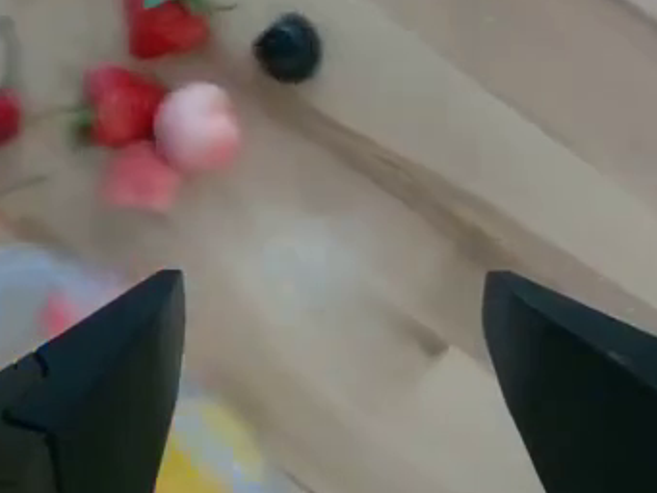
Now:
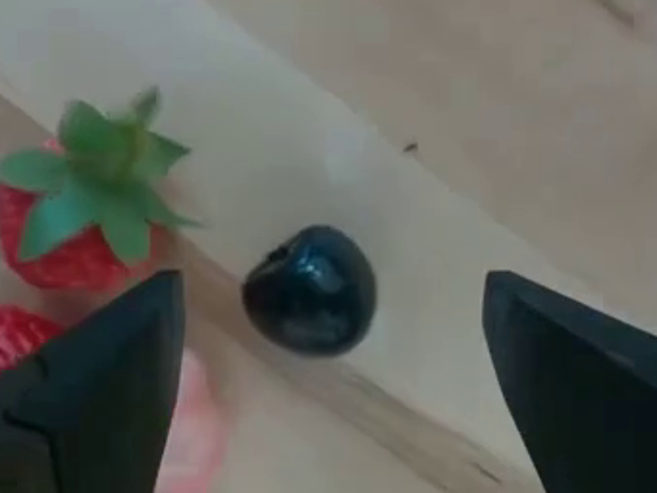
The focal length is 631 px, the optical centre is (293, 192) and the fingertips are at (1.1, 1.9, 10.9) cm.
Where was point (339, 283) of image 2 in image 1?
[302, 42]
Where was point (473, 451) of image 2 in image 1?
[377, 149]
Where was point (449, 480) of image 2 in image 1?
[366, 167]
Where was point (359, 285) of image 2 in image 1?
[313, 37]
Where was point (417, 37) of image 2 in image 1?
out of view
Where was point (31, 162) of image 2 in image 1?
out of view
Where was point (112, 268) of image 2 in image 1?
[185, 24]
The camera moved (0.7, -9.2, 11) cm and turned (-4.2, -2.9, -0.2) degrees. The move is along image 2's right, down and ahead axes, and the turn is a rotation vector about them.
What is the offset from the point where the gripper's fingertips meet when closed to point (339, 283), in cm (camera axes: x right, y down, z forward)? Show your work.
Same point in image 1: (302, 42)
Lens distortion: small
Without the rotation = (302, 42) rotated by (4.2, 2.9, 0.2) degrees = (335, -8)
Parallax in y = -8 - 283 = -291 px
Pixels from centre = -8 - 192 = -200 px
Depth = (focal length * move down - pixels from centre * move ahead) / parallax = (631 * (-9.2) - (-200) * 11) / (-291) = (-5805.2 - (-2200)) / (-291) = -3605.2 / (-291) = 12.4 cm
Right of the camera = (x - centre x) * depth / focal length = (339 - 293) * 12.4 / 631 = 0.9 cm
Down from the camera = (y - centre y) * depth / focal length = (283 - 192) * 12.4 / 631 = 1.8 cm
Offset = (right, down, depth) - fingertips = (0.9, 1.8, 12.4) - (1.1, 1.9, 10.9) = (-0.2, -0.1, 1.5) cm
Would the fingertips close on that exact spot? maybe
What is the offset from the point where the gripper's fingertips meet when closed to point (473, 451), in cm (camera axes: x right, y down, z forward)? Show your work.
Same point in image 1: (377, 149)
Lens distortion: small
Without the rotation = (377, 149) rotated by (4.2, 2.9, 0.2) degrees = (411, 102)
Parallax in y = 102 - 451 = -349 px
Pixels from centre = 102 - 192 = -90 px
Depth = (focal length * move down - pixels from centre * move ahead) / parallax = (631 * (-9.2) - (-90) * 11) / (-349) = (-5805.2 - (-990)) / (-349) = -4815.2 / (-349) = 13.8 cm
Right of the camera = (x - centre x) * depth / focal length = (473 - 293) * 13.8 / 631 = 3.9 cm
Down from the camera = (y - centre y) * depth / focal length = (451 - 192) * 13.8 / 631 = 5.7 cm
Offset = (right, down, depth) - fingertips = (3.9, 5.7, 13.8) - (1.1, 1.9, 10.9) = (2.8, 3.8, 2.9) cm
Would the fingertips close on that exact spot? no
